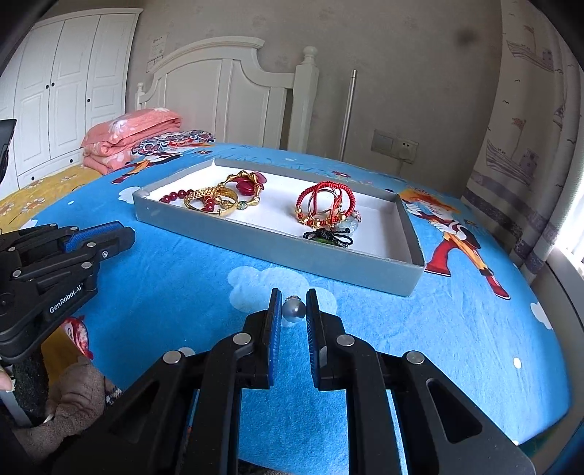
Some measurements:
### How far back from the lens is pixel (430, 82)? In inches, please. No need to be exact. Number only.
22

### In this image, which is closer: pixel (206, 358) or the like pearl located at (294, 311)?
pixel (206, 358)

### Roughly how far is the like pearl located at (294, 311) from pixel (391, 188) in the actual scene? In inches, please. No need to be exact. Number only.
16

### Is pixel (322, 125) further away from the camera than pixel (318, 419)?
yes

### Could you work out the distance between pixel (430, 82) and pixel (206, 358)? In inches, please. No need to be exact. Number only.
37

